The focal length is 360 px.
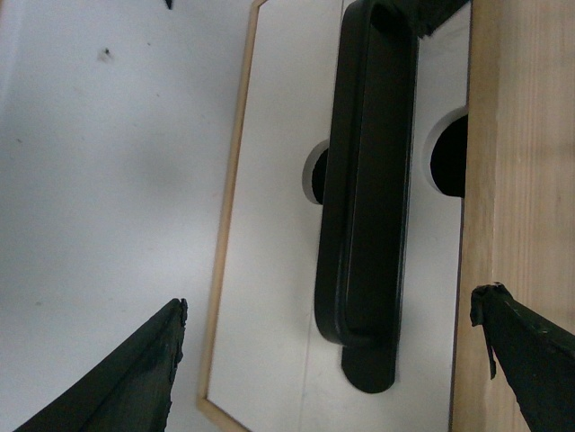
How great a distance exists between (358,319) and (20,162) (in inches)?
8.81

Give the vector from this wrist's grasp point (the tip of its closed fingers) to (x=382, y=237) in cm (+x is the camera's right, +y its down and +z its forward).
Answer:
(3.4, -1.5, 5.7)

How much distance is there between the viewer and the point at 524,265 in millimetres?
156

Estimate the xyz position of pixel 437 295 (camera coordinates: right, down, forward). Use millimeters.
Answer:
(60, 30, 142)

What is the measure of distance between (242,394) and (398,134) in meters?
0.19

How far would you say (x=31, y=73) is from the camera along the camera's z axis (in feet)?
0.75

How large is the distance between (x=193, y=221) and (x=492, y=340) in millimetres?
241

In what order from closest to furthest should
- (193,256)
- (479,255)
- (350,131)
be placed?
(479,255)
(350,131)
(193,256)

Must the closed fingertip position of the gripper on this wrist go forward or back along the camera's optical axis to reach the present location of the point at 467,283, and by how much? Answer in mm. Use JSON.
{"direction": "forward", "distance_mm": 30}

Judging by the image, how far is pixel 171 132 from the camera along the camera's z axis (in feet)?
0.94

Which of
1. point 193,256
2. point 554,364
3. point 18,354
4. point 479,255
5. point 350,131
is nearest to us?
point 554,364

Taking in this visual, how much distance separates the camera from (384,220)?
0.16 metres

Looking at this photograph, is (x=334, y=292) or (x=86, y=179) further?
(x=86, y=179)

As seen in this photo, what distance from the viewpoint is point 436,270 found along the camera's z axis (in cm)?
14.5

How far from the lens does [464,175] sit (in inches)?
5.72

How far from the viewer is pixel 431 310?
14.3 cm

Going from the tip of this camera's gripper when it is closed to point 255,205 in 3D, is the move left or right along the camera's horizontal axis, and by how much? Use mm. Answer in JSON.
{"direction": "left", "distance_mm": 32}

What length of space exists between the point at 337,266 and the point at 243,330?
129 mm

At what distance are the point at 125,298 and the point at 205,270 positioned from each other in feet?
0.21

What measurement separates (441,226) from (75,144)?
235mm

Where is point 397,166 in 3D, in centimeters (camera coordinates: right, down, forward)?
(5.0, -2.4, 16.2)

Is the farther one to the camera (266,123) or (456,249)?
(266,123)

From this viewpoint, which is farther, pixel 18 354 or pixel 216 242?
pixel 216 242

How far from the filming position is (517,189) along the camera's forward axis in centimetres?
15.9

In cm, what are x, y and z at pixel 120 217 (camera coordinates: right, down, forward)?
(-12.1, -0.2, 25.8)

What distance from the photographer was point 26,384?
0.718 ft

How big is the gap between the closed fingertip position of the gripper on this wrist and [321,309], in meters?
0.05
